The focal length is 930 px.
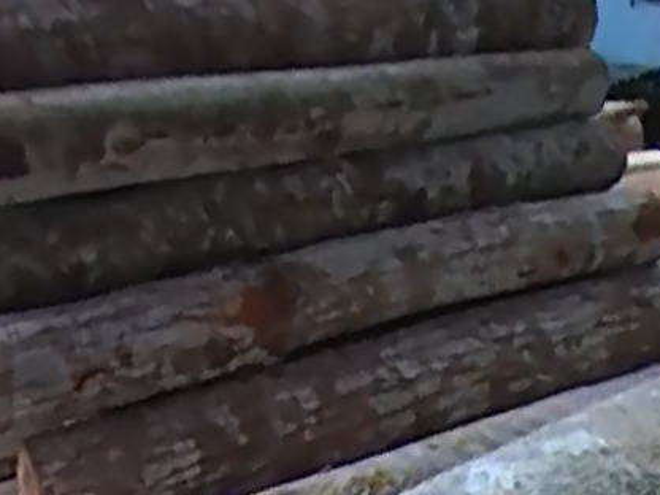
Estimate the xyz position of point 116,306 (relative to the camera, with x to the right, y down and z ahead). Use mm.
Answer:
(-242, 68, 1055)

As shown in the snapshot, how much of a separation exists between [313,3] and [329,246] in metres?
0.318

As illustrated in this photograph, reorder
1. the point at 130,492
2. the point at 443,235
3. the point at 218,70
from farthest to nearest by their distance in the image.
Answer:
the point at 443,235 > the point at 218,70 > the point at 130,492

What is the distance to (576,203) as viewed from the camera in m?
1.467

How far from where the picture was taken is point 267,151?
115.9 cm

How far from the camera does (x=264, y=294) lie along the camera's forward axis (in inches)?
44.30

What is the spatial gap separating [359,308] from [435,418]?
0.575ft

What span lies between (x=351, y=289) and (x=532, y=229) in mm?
311

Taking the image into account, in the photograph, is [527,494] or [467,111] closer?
[527,494]

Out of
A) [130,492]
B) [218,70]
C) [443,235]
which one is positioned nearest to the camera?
[130,492]

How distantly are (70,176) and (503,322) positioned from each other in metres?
0.641

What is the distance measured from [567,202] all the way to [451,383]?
0.386 metres

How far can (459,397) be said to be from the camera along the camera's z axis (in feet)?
4.089

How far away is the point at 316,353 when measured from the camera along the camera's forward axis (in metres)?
1.218

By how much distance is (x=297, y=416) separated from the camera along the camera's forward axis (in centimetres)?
111.0

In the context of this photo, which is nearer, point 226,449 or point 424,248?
point 226,449

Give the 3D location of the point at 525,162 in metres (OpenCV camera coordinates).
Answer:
(0.296, -0.128, 1.414)

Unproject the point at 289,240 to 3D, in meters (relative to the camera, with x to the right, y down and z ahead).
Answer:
(-0.052, -0.009, 1.204)

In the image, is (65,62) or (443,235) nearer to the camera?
(65,62)

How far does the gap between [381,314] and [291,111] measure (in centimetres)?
28.9

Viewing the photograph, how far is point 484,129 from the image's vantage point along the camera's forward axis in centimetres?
140.6

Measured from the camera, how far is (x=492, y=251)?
132.6cm

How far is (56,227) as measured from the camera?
102.1cm
